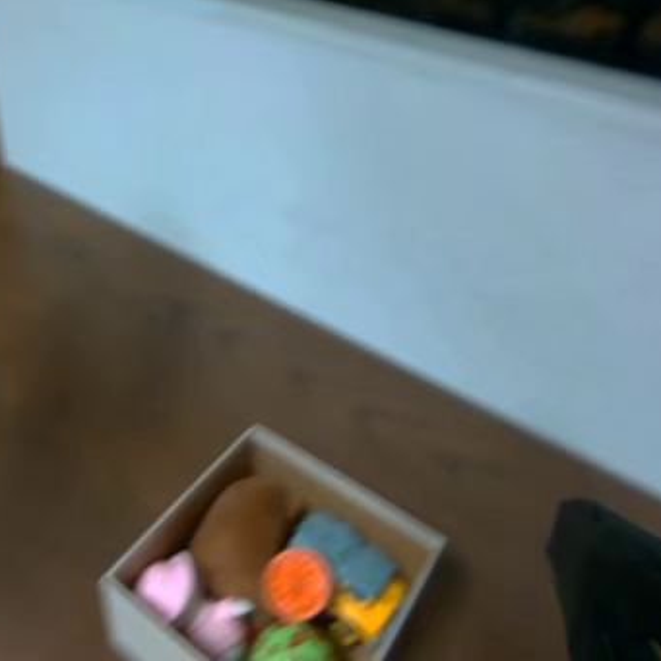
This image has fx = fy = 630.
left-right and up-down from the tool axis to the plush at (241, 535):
Left by 0.9 cm, down by 30.3 cm
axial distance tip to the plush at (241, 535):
31.1 cm
